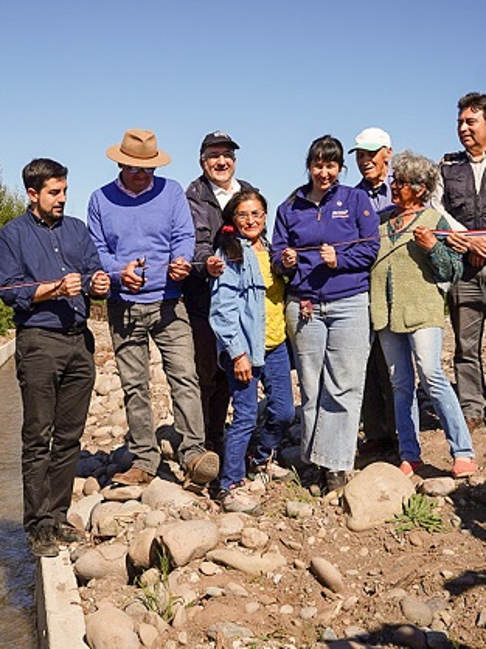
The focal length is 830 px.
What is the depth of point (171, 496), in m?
5.184
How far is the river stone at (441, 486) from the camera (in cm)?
462.9
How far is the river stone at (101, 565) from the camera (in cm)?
446.5
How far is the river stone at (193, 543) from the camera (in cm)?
424.2
